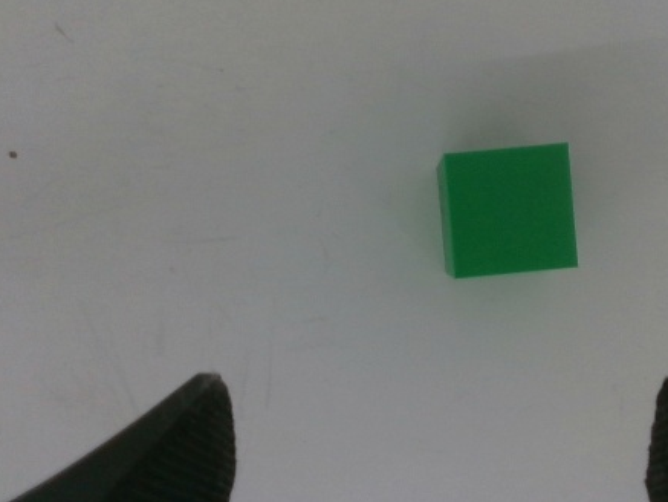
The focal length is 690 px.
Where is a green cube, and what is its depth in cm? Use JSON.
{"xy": [506, 193], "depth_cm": 26.7}
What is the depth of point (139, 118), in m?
0.313
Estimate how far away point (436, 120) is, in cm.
31.7
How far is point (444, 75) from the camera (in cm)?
31.7
